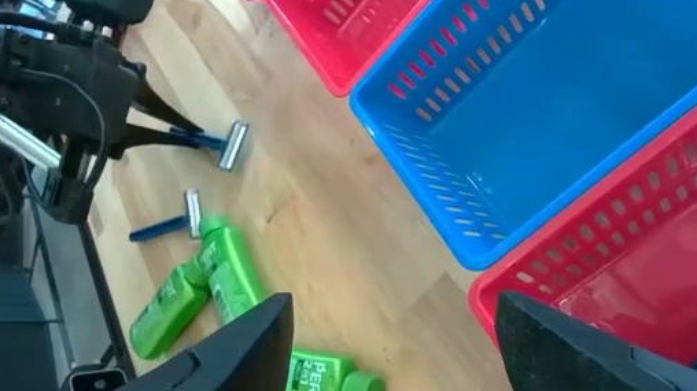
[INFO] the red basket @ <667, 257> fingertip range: 136 millimetres
